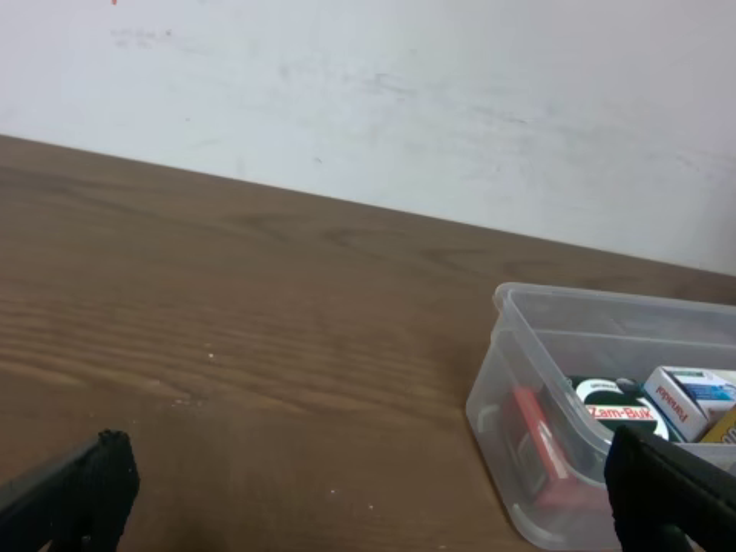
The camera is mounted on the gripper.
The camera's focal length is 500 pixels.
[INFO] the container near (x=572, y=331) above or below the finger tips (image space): above
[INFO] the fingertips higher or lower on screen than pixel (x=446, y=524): higher
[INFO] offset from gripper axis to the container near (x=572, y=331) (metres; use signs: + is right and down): [0.148, 0.114]
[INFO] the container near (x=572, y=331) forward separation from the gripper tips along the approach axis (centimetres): 22.3
